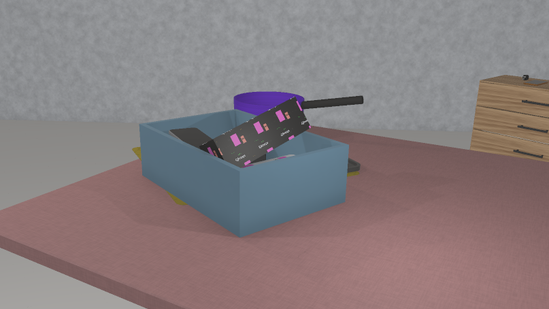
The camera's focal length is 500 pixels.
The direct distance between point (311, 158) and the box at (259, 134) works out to 11 centimeters.
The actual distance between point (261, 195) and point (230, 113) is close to 42 centimeters.
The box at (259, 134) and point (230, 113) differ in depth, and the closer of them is the box at (259, 134).
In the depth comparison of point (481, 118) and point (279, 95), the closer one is point (279, 95).
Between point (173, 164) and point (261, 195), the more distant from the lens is point (173, 164).
